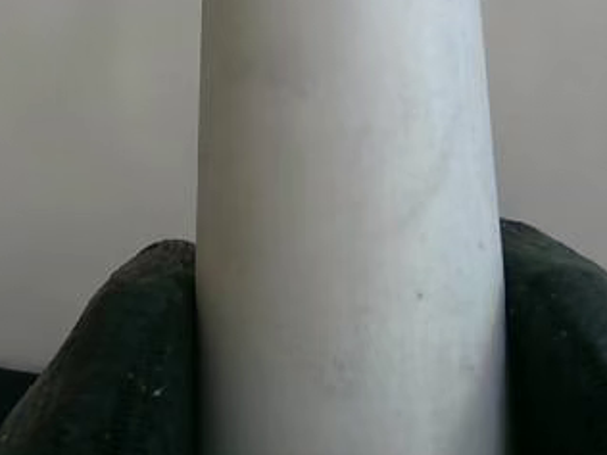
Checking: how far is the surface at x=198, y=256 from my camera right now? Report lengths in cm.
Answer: 7.9
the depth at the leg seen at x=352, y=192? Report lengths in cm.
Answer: 7.0
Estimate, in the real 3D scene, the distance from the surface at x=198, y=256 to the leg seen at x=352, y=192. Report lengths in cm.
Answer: 1.8
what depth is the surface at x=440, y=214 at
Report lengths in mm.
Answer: 72
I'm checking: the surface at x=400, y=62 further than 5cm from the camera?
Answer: yep
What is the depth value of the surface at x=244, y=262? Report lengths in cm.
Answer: 7.3
